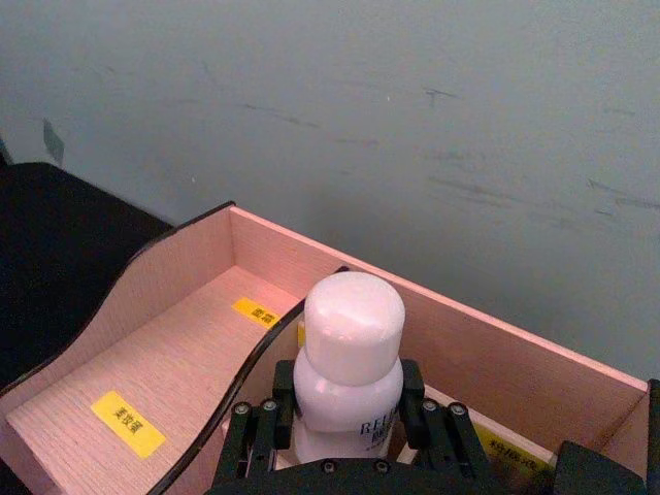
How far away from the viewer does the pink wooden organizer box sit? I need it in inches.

Around 10.9 inches

